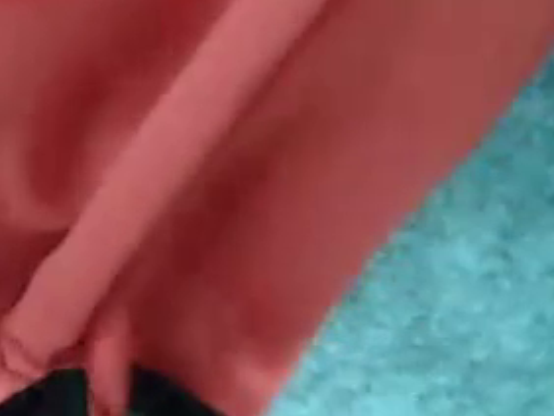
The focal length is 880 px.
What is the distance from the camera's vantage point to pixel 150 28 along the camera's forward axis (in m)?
0.113

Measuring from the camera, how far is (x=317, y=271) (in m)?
0.122

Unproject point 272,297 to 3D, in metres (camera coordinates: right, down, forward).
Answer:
(-0.001, 0.012, 0.122)

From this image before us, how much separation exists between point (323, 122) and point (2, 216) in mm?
45

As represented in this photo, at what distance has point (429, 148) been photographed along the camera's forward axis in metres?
0.119

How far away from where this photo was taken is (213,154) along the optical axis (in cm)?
11.7

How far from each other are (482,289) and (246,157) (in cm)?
4.0

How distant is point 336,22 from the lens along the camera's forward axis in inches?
4.48

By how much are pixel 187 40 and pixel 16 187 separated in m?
0.030

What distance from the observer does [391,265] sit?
12.9cm

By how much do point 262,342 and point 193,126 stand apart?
0.032m

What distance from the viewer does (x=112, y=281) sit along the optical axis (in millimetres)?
122

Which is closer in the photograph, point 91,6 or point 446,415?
point 91,6

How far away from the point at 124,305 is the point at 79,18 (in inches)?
1.59

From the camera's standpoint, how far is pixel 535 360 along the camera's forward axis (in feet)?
0.438

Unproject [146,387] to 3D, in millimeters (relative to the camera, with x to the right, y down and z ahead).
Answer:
(-18, 25, 122)

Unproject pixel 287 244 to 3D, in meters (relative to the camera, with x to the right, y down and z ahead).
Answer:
(0.001, 0.005, 0.120)

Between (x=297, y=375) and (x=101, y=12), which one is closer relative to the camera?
(x=101, y=12)

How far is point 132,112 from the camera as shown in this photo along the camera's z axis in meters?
0.117

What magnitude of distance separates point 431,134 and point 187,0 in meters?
0.035
